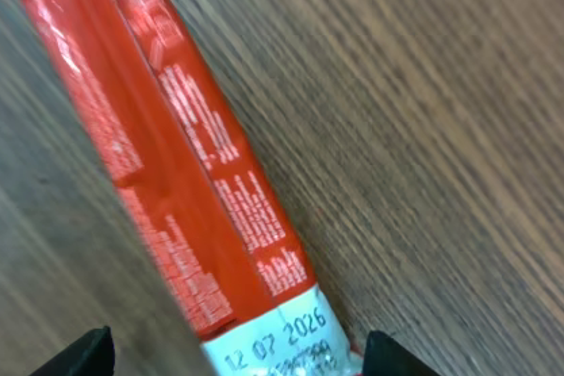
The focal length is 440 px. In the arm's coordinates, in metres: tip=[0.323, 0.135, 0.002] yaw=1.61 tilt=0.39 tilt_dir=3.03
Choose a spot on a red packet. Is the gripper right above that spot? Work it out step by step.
Red packet: pixel (162, 126)
Where the gripper would land: (236, 349)
Offset right in the picture ≈ -0.015 m
Offset up in the picture ≈ 0.048 m
Picture right, in the arm's axes = (cos(yaw), sin(yaw)) = (cos(1.61), sin(1.61)) = (-0.039, 0.999)
Picture up, in the arm's axes = (-sin(yaw), cos(yaw)) = (-0.999, -0.039)
Move = offset right × picture right + offset up × picture up = -0.015 × (-0.039, 0.999) + 0.048 × (-0.999, -0.039) = (-0.047, -0.017) m
Goal = tip + move = (0.323, 0.135) + (-0.047, -0.017) = (0.276, 0.118) m
Length of the move = √((-0.047)² + (-0.017)²) = 0.050 m
Lined up (within 0.02 m)? 0.050 ≥ 0.02, so no
